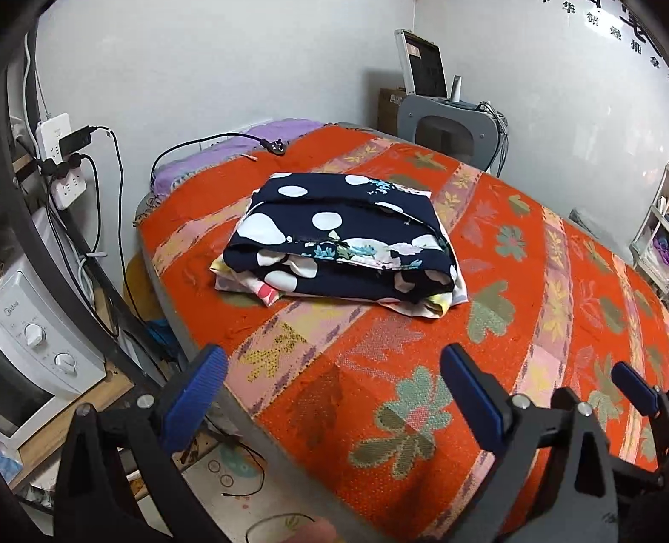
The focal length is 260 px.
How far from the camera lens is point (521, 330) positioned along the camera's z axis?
9.57 inches

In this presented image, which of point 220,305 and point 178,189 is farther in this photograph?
point 178,189

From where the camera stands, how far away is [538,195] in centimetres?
100.0

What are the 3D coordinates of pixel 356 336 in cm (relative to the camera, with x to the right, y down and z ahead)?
(2.1, 6.3, 24.5)

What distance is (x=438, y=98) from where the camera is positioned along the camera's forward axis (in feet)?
2.68

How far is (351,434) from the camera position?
17.8 cm

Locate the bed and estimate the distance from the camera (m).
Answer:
(376, 356), 0.231 m

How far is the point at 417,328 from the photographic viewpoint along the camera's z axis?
0.820 ft

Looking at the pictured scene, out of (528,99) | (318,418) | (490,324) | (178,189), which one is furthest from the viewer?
(528,99)

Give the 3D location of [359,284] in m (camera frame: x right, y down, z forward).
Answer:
(0.025, 0.013, 0.258)

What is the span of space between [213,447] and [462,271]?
91.0 centimetres

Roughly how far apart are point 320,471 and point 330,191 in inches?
10.98

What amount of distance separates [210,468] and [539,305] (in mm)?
994

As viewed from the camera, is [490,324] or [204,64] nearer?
[490,324]

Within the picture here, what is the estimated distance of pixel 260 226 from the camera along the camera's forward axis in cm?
25.1

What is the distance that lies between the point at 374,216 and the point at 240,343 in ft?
0.63

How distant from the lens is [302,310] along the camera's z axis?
10.33 inches

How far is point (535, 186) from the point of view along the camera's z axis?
3.250 feet
